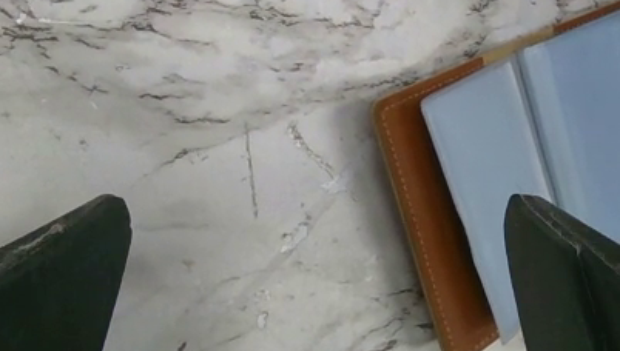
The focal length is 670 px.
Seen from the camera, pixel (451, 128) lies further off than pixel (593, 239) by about 12.4 cm.
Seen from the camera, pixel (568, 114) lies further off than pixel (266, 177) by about 3.5 cm.
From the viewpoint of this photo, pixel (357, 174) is 24.5 cm away.
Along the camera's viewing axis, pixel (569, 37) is 26.6 cm out.
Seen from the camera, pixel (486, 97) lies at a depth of 24.8 cm.
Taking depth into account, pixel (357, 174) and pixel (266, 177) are 3.5 cm apart.
